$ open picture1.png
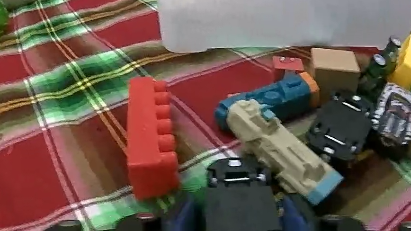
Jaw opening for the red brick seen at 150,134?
around 2.3 centimeters
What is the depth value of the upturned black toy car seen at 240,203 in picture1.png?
around 14.2 centimeters
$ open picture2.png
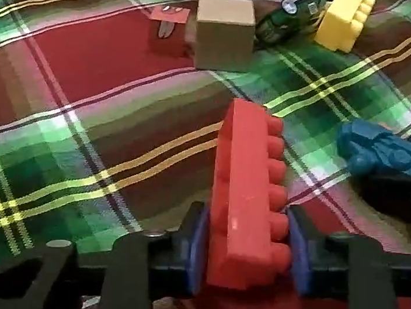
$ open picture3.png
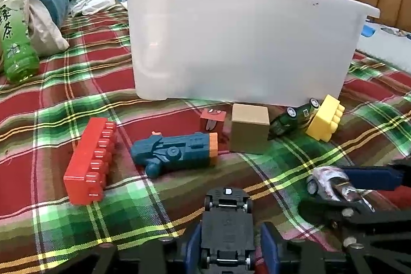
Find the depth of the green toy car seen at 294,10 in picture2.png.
around 23.2 centimeters
